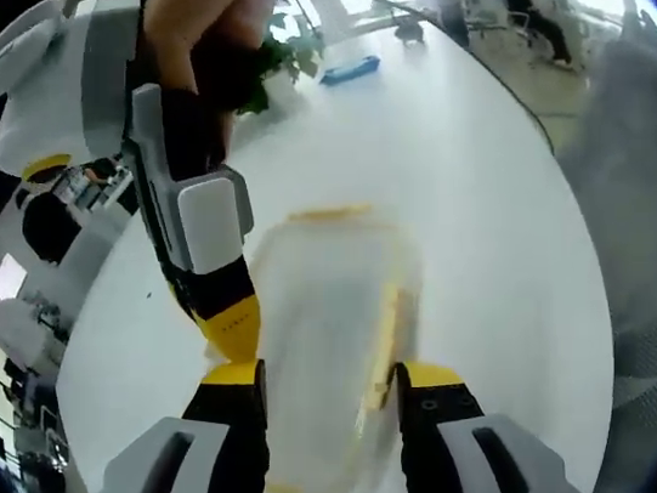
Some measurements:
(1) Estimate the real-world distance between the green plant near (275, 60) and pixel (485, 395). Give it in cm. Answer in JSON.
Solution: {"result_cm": 71.8}
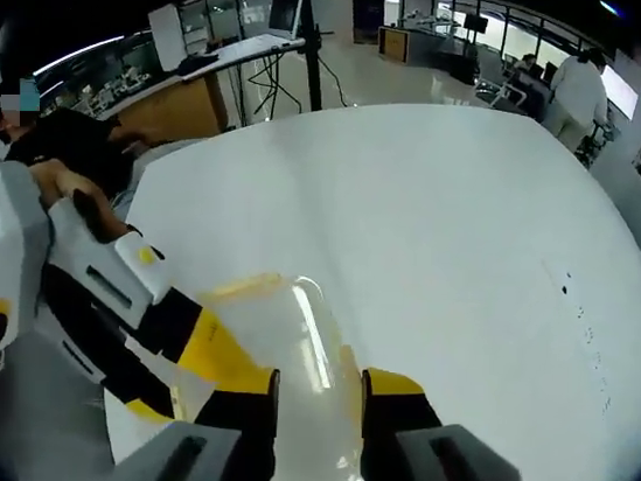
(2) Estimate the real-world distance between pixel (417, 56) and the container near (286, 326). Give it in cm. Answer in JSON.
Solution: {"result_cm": 453.8}
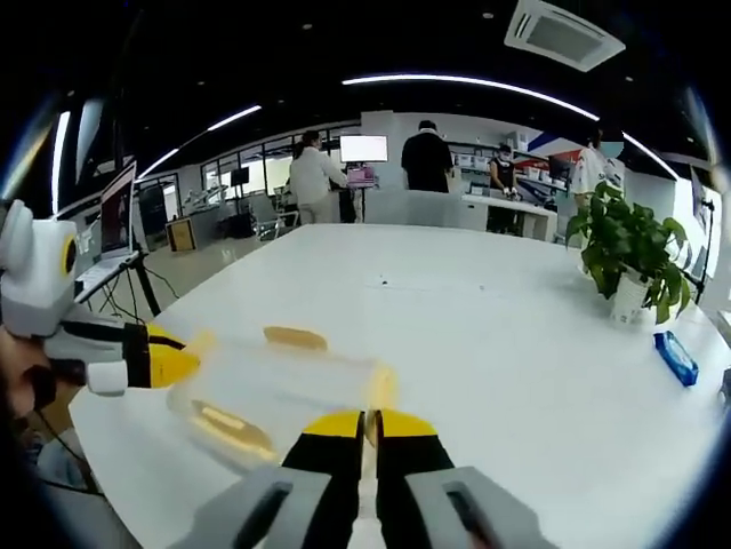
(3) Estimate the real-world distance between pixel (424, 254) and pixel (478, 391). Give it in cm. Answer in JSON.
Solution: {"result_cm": 49.2}
